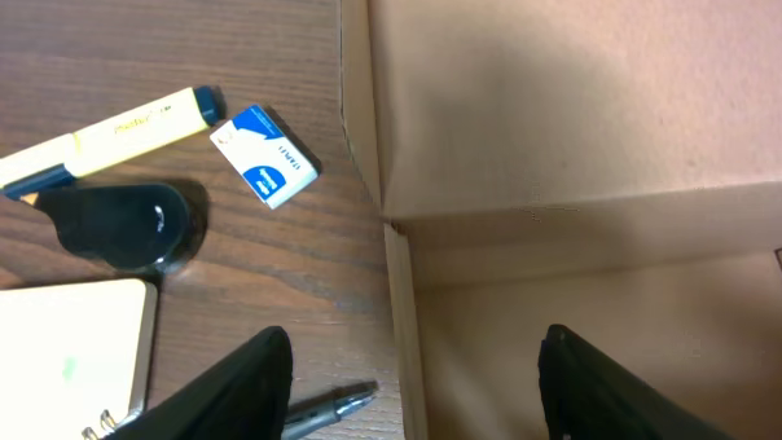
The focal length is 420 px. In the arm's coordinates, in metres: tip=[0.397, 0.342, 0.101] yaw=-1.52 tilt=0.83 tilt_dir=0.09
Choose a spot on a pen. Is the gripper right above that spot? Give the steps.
Pen: pixel (317, 413)
Going straight down, the gripper lands at: (420, 371)
Offset right in the picture: about -0.045 m
Offset up in the picture: about -0.018 m
Picture right, in the arm's axes = (cos(yaw), sin(yaw)) = (cos(-1.52), sin(-1.52)) = (0.051, -0.999)
Picture up, in the arm's axes = (-sin(yaw), cos(yaw)) = (0.999, 0.051)
Move = offset right * picture right + offset up * picture up = -0.045 * (0.051, -0.999) + (-0.018) * (0.999, 0.051) = (-0.020, 0.044) m
New position = tip + move = (0.397, 0.342) + (-0.020, 0.044) = (0.377, 0.386) m
Distance to move = sqrt((-0.020)^2 + 0.044^2) = 0.048 m
Lined up (within 0.02 m)? 0.048 >= 0.02, so no
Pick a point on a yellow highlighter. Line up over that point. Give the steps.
Yellow highlighter: pixel (84, 150)
Going straight down, the gripper lands at: (420, 371)
Offset right in the picture: about -0.179 m
Offset up in the picture: about 0.107 m
Picture right, in the arm's axes = (cos(yaw), sin(yaw)) = (cos(-1.52), sin(-1.52)) = (0.051, -0.999)
Picture up, in the arm's axes = (-sin(yaw), cos(yaw)) = (0.999, 0.051)
Move = offset right * picture right + offset up * picture up = -0.179 * (0.051, -0.999) + 0.107 * (0.999, 0.051) = (0.098, 0.184) m
New position = tip + move = (0.397, 0.342) + (0.098, 0.184) = (0.495, 0.526) m
Distance to move = sqrt(0.098^2 + 0.184^2) = 0.208 m
Already lined up (within 0.02 m)? 0.208 >= 0.02, so no
